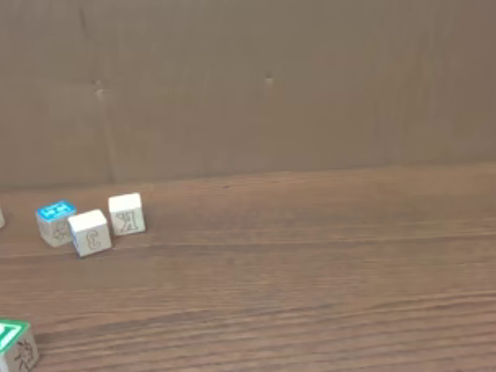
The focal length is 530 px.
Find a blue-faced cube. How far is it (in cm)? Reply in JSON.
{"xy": [54, 214], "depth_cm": 50.3}
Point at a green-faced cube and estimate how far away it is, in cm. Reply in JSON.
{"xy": [4, 351], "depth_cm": 33.6}
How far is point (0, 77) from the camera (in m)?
0.587
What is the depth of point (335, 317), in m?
0.392
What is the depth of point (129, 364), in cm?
36.2
